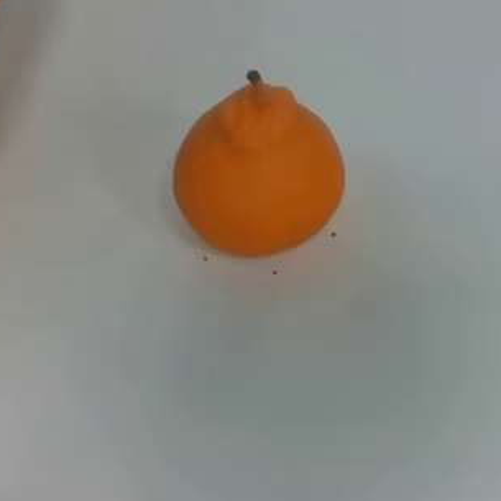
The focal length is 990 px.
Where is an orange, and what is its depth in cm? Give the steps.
Pixel: (258, 171)
Edge pixels: (199, 234), (316, 117)
Apparent size = sqrt((316 - 199)**2 + (234 - 117)**2) = 165 px
Physical size ~ 8.1 cm
Distance = focal length * physical size / apparent size = 990 * 8.1 / 165 = 48.6 cm
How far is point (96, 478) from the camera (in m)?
0.423
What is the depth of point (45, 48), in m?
0.622
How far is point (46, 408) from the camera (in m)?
0.447
